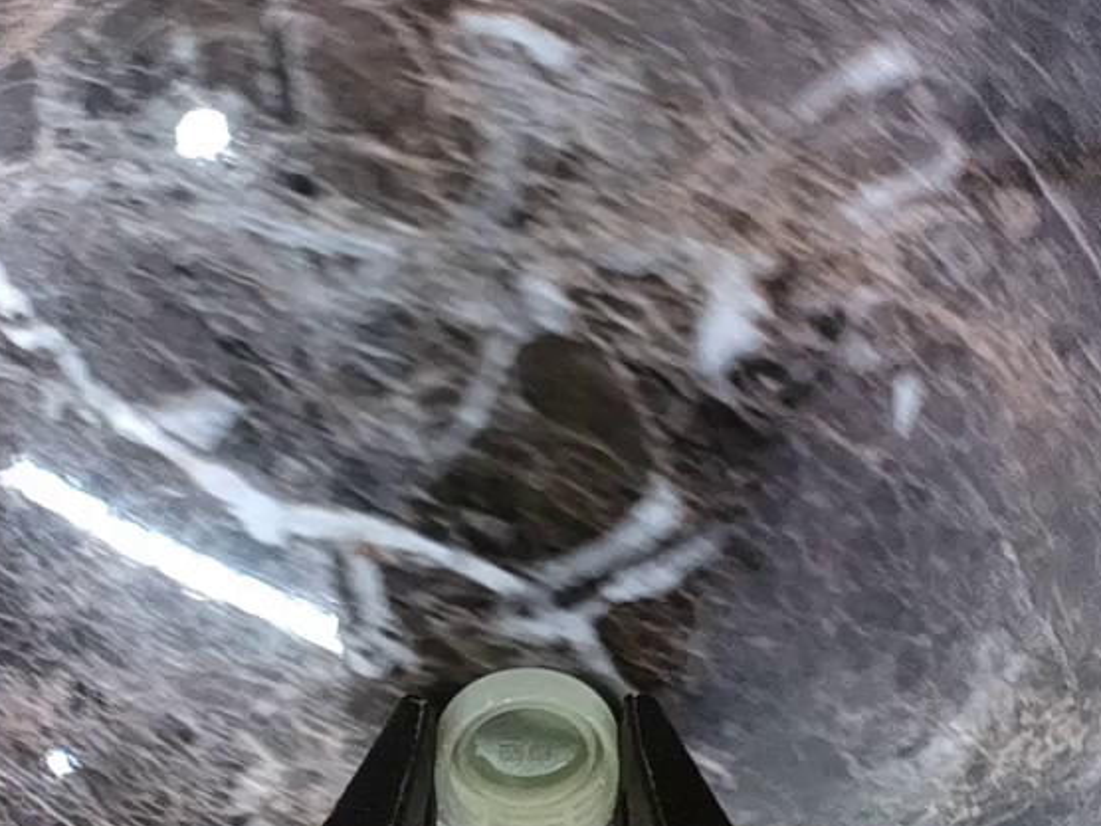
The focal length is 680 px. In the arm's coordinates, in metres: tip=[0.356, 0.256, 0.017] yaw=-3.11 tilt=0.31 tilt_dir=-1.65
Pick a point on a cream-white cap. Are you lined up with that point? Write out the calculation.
Cream-white cap: pixel (527, 757)
Spot straight below the gripper: (528, 726)
Gap right in the picture ≈ 0.000 m
Gap up in the picture ≈ -0.001 m
Picture right, in the arm's axes = (cos(yaw), sin(yaw)) = (cos(-3.11), sin(-3.11)) = (-1.000, -0.032)
Picture up, in the arm's axes = (-sin(yaw), cos(yaw)) = (0.032, -1.000)
Move = gap right × picture right + gap up × picture up = 0.000 × (-1.000, -0.032) + (-0.001) × (0.032, -1.000) = (0.000, 0.001) m
Goal = tip + move = (0.356, 0.256) + (0.000, 0.001) = (0.356, 0.257) m
Distance to move = √(0.000² + 0.001²) = 0.001 m
Lined up (within 0.02 m)? 0.001 < 0.02, so yes
